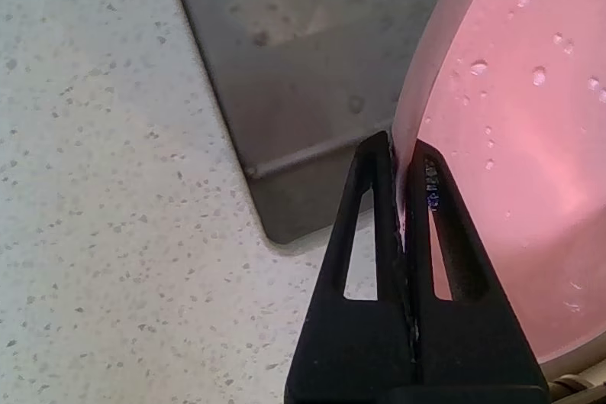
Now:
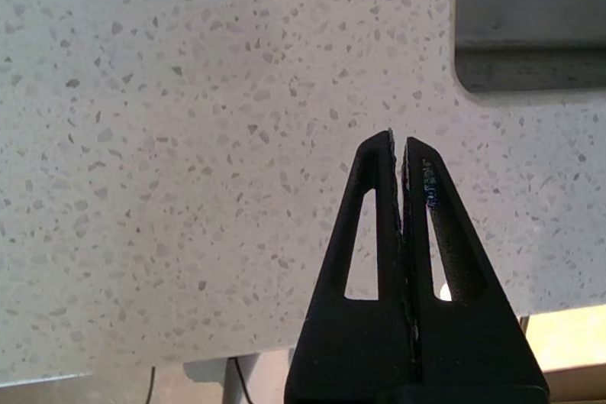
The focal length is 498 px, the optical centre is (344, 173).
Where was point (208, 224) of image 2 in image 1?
[135, 394]
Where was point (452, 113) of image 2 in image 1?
[278, 263]
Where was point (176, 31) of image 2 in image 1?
[73, 281]
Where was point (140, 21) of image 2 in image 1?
[47, 283]
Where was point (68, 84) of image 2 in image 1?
[11, 339]
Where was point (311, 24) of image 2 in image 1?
[162, 245]
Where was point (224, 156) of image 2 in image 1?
[132, 346]
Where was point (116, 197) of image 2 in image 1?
[65, 398]
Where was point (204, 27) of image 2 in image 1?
[91, 272]
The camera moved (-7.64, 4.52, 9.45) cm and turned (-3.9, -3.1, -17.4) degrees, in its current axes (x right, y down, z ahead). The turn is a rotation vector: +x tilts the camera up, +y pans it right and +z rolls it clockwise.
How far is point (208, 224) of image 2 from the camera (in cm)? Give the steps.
Same point in image 1: (135, 394)
Lens distortion: small
Corrected for the turn = (135, 394) rotated by (3.9, 3.1, 17.4) degrees = (121, 286)
Shift in x = 121 - 208 = -87 px
Pixels from centre = 121 - 344 = -223 px
Depth = (focal length * move right - pixels from centre * move ahead) / shift = (498 * (-7.64) - (-223) * 9.45) / (-87) = (-3804.72 - (-2107.35)) / (-87) = -1697.37 / (-87) = 19.5 cm
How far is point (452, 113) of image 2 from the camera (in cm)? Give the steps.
Same point in image 1: (278, 263)
Lens distortion: small
Corrected for the turn = (278, 263) rotated by (3.9, 3.1, 17.4) degrees = (287, 209)
Shift in x = 287 - 452 = -165 px
Pixels from centre = 287 - 344 = -57 px
Depth = (focal length * move right - pixels from centre * move ahead) / shift = (498 * (-7.64) - (-57) * 9.45) / (-165) = (-3804.72 - (-538.65)) / (-165) = -3266.07 / (-165) = 19.8 cm
